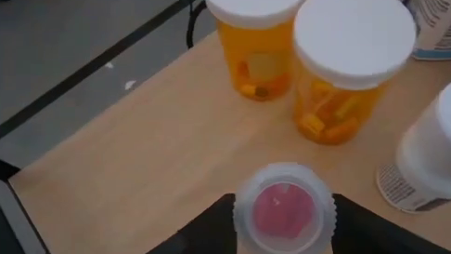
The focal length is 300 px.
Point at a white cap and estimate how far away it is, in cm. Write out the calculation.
Position in the image: (355, 28)
Edge pixels: (294, 37), (415, 37)
Span in the image = 415 - 294 = 121 px
Physical span: about 4.2 cm
Depth = focal length * physical span / span in the image = 300 * 4.2 / 121 = 10.4 cm
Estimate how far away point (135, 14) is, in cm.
155.1
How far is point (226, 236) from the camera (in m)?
0.085
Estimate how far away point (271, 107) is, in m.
0.170
